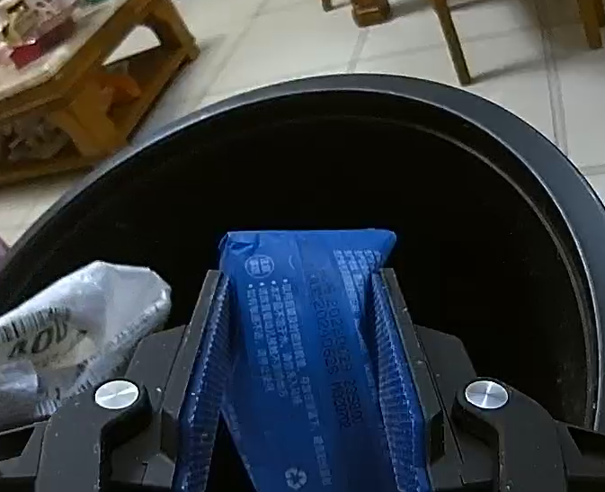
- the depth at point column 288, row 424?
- 12.9 centimeters
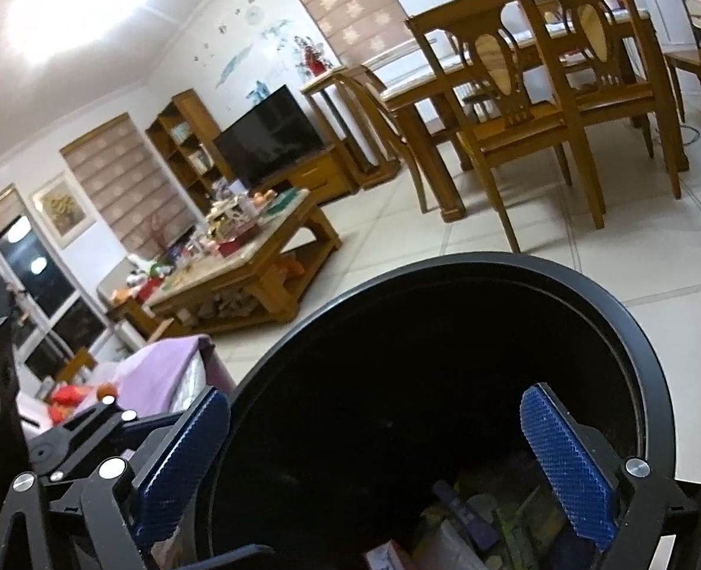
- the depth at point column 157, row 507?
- 6.5 centimeters
